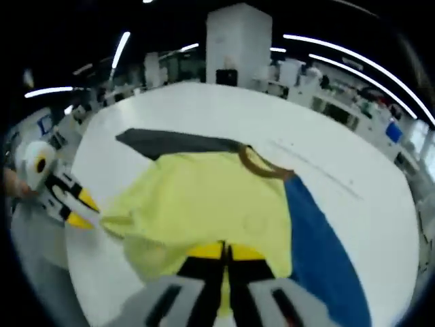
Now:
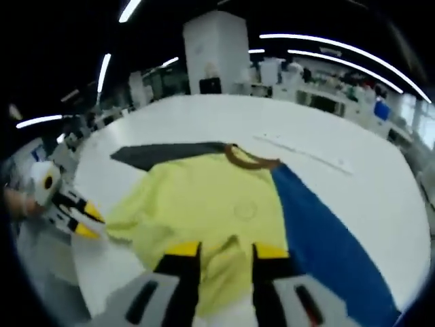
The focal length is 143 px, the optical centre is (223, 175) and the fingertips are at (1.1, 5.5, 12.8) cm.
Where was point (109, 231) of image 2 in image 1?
[104, 222]
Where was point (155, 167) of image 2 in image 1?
[163, 158]
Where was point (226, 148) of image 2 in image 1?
[241, 148]
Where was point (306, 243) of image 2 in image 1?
[309, 265]
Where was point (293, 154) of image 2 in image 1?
[306, 166]
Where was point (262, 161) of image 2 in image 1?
[277, 170]
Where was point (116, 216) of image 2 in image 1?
[113, 207]
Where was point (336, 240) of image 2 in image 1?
[335, 264]
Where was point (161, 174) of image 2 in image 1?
[168, 167]
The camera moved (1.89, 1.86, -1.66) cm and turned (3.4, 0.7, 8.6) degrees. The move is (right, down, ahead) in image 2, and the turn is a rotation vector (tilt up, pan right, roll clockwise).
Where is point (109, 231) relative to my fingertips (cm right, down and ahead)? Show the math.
In image 1: (104, 222)
Lens distortion: too large to triangulate
Depth ≈ 18.9 cm
Right of the camera ≈ -21.4 cm
Down from the camera ≈ 10.5 cm
From the fingertips = (right, down, depth) - fingertips = (-21.4, 10.5, 18.9) - (1.1, 5.5, 12.8) = (-22.5, 5.0, 6.1) cm
Between the fingers? no
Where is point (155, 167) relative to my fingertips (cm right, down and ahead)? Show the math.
In image 1: (163, 158)
Lens distortion: small
Without the rotation = (163, 158) rotated by (-3.4, -0.7, -8.6) degrees = (160, 176)
Shift in y = 176 - 167 = 9 px, too small to triangulate
Depth ≈ 30.7 cm
Right of the camera ≈ -15.8 cm
Down from the camera ≈ -1.8 cm
From the fingertips = (right, down, depth) - fingertips = (-15.8, -1.8, 30.7) - (1.1, 5.5, 12.8) = (-16.9, -7.3, 17.9) cm
Between the fingers? no
